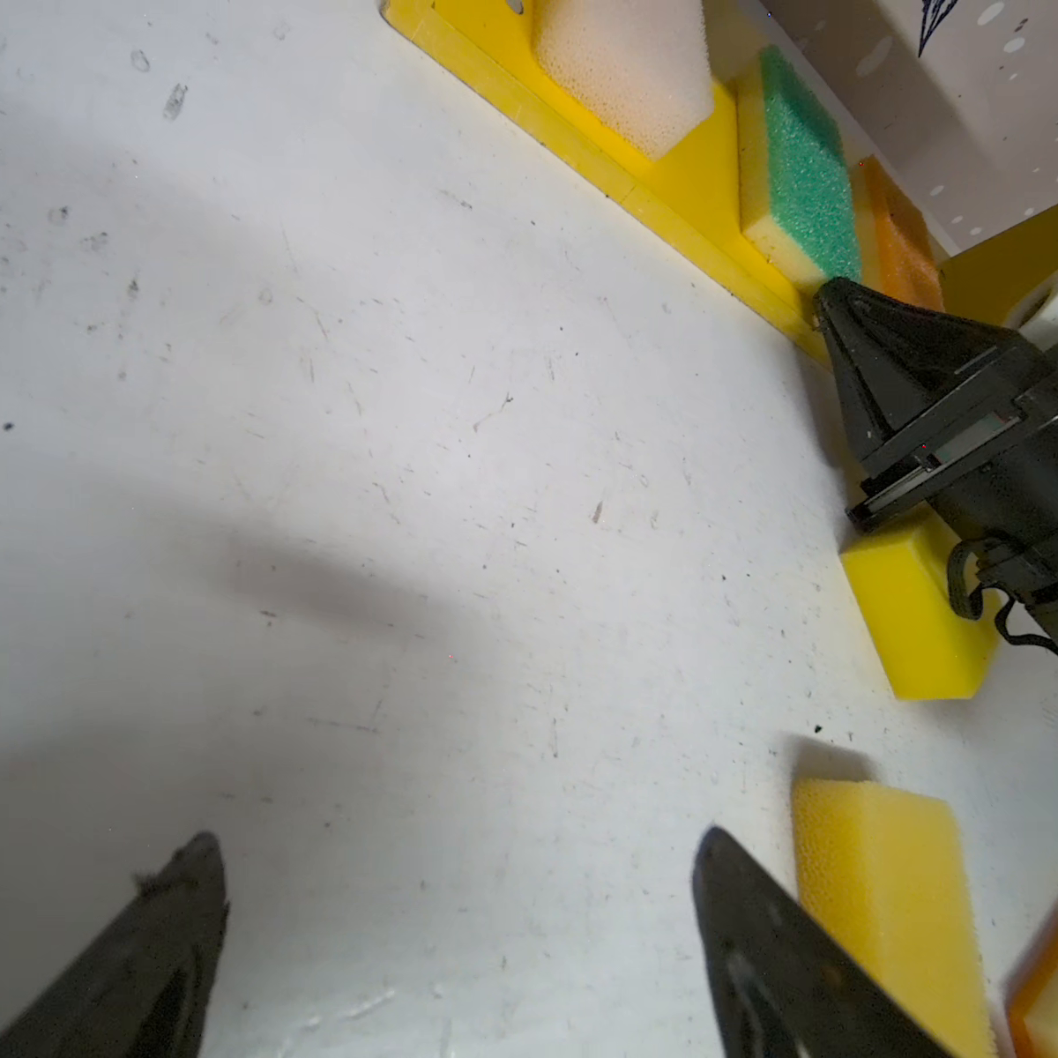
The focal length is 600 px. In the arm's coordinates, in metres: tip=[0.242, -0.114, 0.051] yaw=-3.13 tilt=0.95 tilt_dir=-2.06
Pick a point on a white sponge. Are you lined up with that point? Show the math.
White sponge: pixel (622, 53)
Spot straight below the gripper: (338, 828)
Gap right in the image ≈ 0.077 m
Gap up in the image ≈ 0.232 m
Image right, in the arm's axes = (cos(yaw), sin(yaw)) = (cos(-3.13), sin(-3.13)) = (-1.000, -0.012)
Image up, in the arm's axes = (-sin(yaw), cos(yaw)) = (0.012, -1.000)
Move = gap right × image right + gap up × image up = 0.077 × (-1.000, -0.012) + 0.232 × (0.012, -1.000) = (-0.074, -0.233) m
Target = tip + move = (0.242, -0.114) + (-0.074, -0.233) = (0.168, -0.347) m
Length of the move = √((-0.074)² + (-0.233)²) = 0.244 m
Lined up (within 0.02 m)? 0.244 ≥ 0.02, so no
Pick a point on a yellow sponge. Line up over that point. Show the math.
Yellow sponge: pixel (933, 648)
Spot straight below the gripper: (338, 828)
Gap right in the image ≈ 0.271 m
Gap up in the image ≈ 0.050 m
Image right, in the arm's axes = (cos(yaw), sin(yaw)) = (cos(-3.13), sin(-3.13)) = (-1.000, -0.012)
Image up, in the arm's axes = (-sin(yaw), cos(yaw)) = (0.012, -1.000)
Move = gap right × image right + gap up × image up = 0.271 × (-1.000, -0.012) + 0.050 × (0.012, -1.000) = (-0.270, -0.053) m
Target = tip + move = (0.242, -0.114) + (-0.270, -0.053) = (-0.028, -0.167) m
Length of the move = √((-0.270)² + (-0.053)²) = 0.275 m
Lined up already (within 0.02 m)? 0.275 ≥ 0.02, so no
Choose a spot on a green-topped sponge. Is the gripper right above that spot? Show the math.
Green-topped sponge: pixel (798, 200)
Spot straight below the gripper: (338, 828)
Gap right in the image ≈ 0.202 m
Gap up in the image ≈ 0.240 m
Image right, in the arm's axes = (cos(yaw), sin(yaw)) = (cos(-3.13), sin(-3.13)) = (-1.000, -0.012)
Image up, in the arm's axes = (-sin(yaw), cos(yaw)) = (0.012, -1.000)
Move = gap right × image right + gap up × image up = 0.202 × (-1.000, -0.012) + 0.240 × (0.012, -1.000) = (-0.199, -0.242) m
Target = tip + move = (0.242, -0.114) + (-0.199, -0.242) = (0.043, -0.356) m
Length of the move = √((-0.199)² + (-0.242)²) = 0.313 m
Lined up (within 0.02 m)? 0.313 ≥ 0.02, so no
